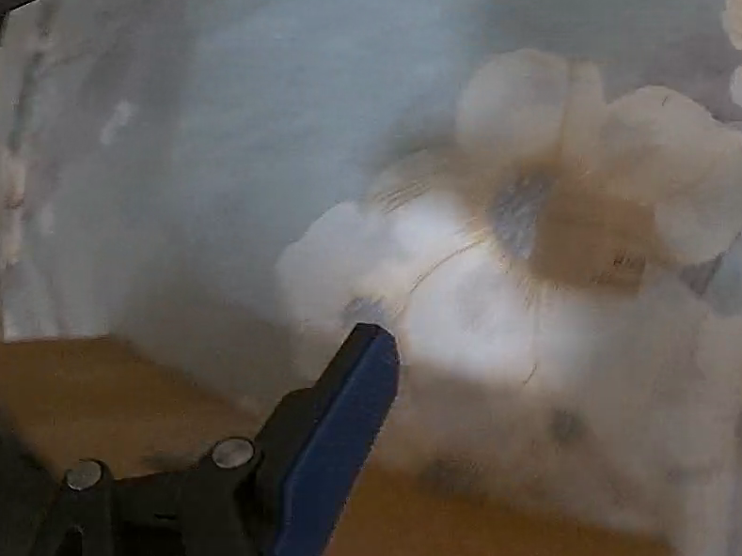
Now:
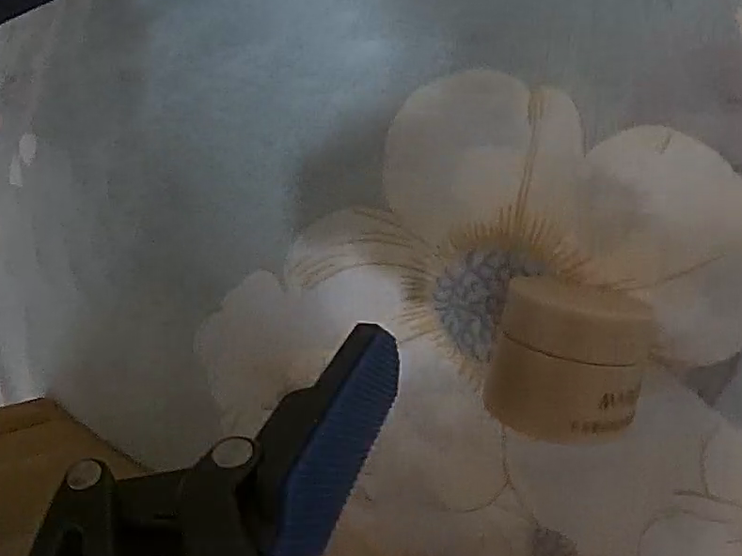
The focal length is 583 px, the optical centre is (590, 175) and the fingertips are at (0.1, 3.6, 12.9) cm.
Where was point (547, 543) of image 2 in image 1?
[566, 424]
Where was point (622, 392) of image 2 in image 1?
[628, 288]
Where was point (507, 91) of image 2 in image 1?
[551, 64]
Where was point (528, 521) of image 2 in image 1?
[550, 405]
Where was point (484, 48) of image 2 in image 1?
[535, 34]
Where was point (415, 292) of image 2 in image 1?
[474, 211]
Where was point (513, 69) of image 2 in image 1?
[555, 48]
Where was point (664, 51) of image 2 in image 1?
[665, 36]
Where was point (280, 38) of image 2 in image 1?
[371, 25]
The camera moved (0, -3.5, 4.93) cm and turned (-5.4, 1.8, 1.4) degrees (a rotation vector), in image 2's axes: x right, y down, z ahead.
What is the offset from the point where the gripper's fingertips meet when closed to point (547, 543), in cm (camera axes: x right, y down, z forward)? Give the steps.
Same point in image 1: (566, 424)
Lens distortion: too large to triangulate
Estimated depth ~ 13.5 cm
Right of the camera ~ -1.2 cm
Down from the camera ~ 10.0 cm
Offset = (right, down, depth) - fingertips = (-1.2, 10.0, 13.5) - (0.1, 3.6, 12.9) = (-1.3, 6.4, 0.6) cm
Between the fingers? no
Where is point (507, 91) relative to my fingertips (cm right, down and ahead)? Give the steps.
Same point in image 1: (551, 64)
Lens distortion: small
Without the rotation = (551, 64) rotated by (5.4, -1.8, -1.4) degrees = (528, 7)
Shift in y = 7 - 91 = -84 px
Pixels from centre = 7 - 175 = -168 px
Depth = (focal length * move down - pixels from centre * move ahead) / shift = (583 * (-3.5) - (-168) * 4.93) / (-84) = (-2040.5 - (-828.24)) / (-84) = -1212.26 / (-84) = 14.4 cm
Right of the camera = (x - centre x) * depth / focal length = (507 - 590) * 14.4 / 583 = -2.1 cm
Down from the camera = (y - centre y) * depth / focal length = (91 - 175) * 14.4 / 583 = -2.1 cm
Offset = (right, down, depth) - fingertips = (-2.1, -2.1, 14.4) - (0.1, 3.6, 12.9) = (-2.2, -5.7, 1.5) cm
Between the fingers? no
